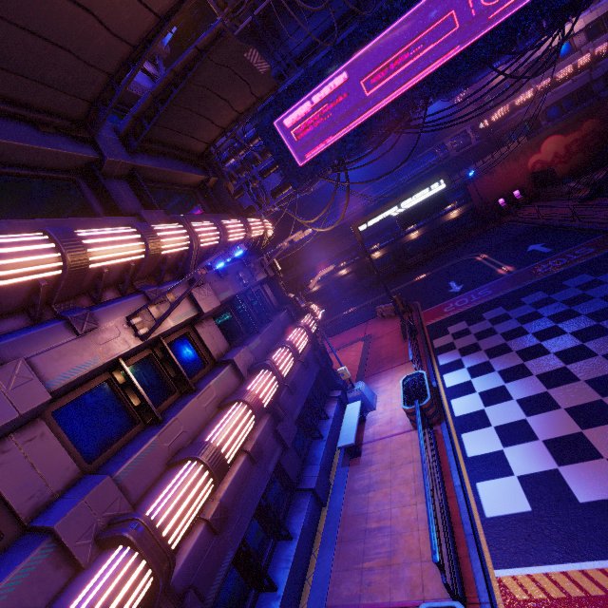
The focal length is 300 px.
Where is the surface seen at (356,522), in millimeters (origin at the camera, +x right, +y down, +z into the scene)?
(1440, 5956, 8305)

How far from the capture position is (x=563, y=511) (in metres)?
6.22

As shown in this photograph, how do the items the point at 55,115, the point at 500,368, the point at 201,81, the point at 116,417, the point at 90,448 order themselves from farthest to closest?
the point at 500,368
the point at 201,81
the point at 55,115
the point at 116,417
the point at 90,448

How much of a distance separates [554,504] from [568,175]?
3869 cm

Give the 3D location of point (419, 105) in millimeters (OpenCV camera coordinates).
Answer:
(6051, -10384, 15938)

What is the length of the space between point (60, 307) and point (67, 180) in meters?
3.98

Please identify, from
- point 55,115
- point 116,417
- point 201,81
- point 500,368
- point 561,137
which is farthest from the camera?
point 561,137

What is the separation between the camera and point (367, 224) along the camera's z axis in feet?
54.7

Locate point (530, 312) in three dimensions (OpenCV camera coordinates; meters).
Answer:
(10.18, 0.36, 13.66)

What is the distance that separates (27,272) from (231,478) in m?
5.70

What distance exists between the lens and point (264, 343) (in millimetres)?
10641

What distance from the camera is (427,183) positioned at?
1531 cm

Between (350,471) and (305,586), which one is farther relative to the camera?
(350,471)

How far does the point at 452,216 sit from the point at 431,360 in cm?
2821

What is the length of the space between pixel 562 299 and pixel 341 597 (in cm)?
1396

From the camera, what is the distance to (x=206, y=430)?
21.9 feet

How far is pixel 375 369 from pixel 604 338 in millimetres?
8953

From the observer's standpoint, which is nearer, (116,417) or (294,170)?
(116,417)

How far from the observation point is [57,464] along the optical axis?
4828mm

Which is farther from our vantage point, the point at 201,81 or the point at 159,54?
the point at 159,54

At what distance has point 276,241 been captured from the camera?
4788cm

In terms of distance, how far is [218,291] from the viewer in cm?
967

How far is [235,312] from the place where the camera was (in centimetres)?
1088
